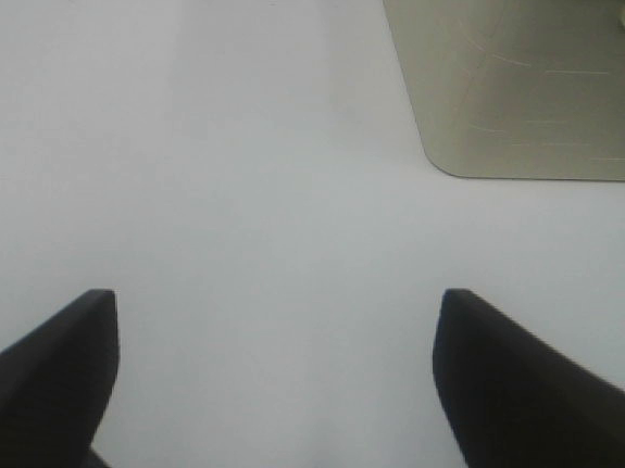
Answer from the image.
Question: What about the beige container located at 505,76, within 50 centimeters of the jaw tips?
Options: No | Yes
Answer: Yes

